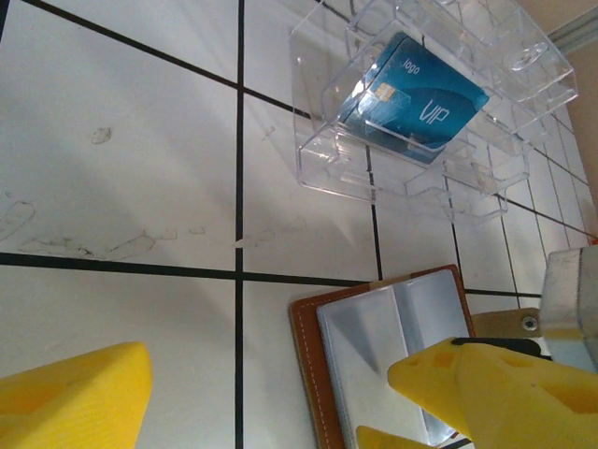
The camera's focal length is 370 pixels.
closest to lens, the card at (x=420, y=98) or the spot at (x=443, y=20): the card at (x=420, y=98)
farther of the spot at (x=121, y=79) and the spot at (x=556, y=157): the spot at (x=556, y=157)
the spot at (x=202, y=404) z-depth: 0.14 meters
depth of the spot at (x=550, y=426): 0.06 meters
